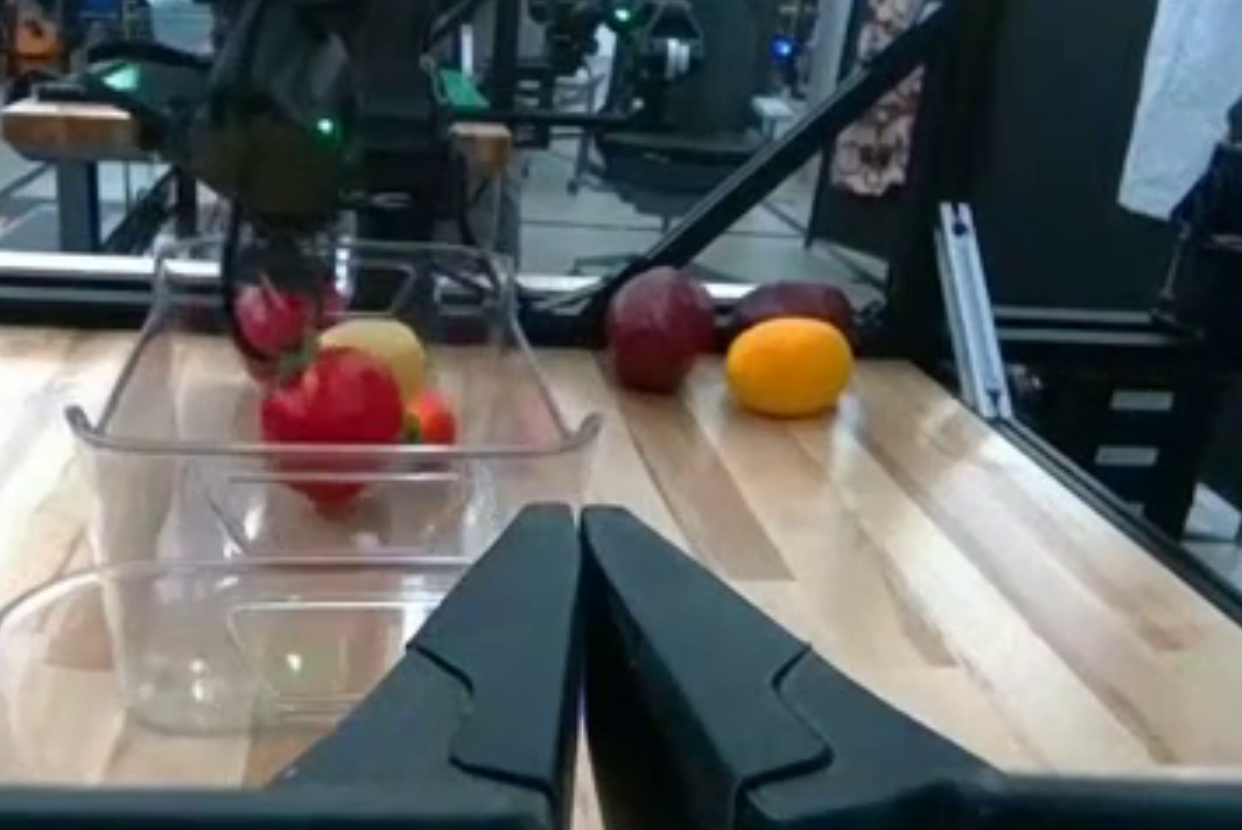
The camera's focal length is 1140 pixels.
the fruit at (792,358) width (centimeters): 7
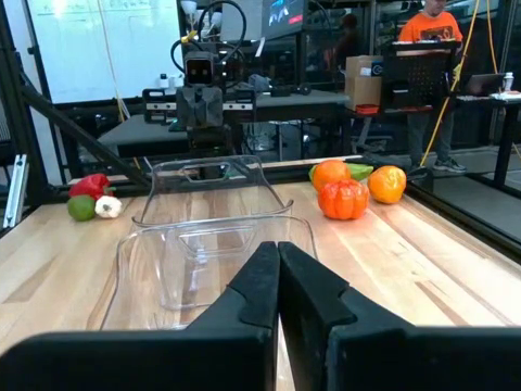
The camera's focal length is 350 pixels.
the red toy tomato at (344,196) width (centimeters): 8
